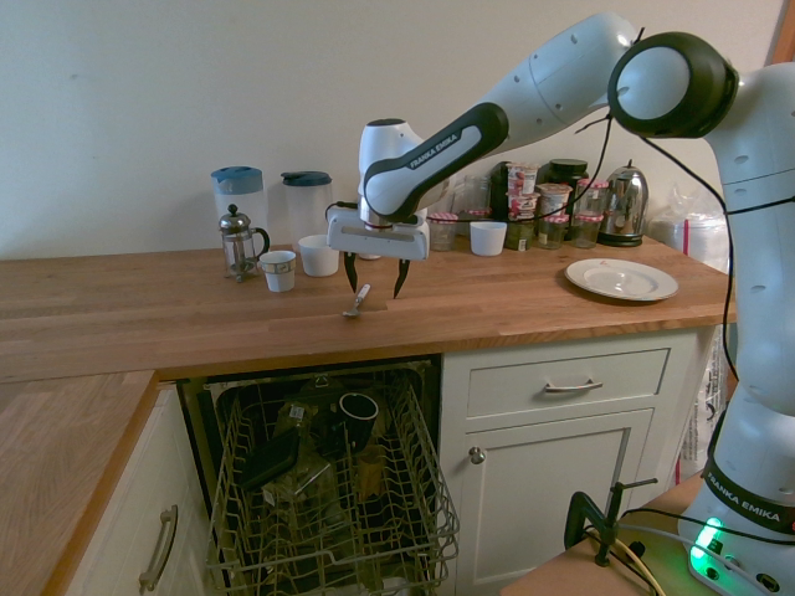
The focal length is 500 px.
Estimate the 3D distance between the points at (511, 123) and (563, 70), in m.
0.088
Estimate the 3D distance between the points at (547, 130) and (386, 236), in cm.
37.3
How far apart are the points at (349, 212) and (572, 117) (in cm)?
44.6
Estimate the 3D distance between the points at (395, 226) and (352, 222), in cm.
8.6
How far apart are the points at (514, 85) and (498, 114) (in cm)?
4.4
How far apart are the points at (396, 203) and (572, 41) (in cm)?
31.1
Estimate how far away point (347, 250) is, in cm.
98.0
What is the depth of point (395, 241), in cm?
95.1
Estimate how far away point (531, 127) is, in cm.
66.4
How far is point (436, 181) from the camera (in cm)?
72.2
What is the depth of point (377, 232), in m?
0.951
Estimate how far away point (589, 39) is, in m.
0.584
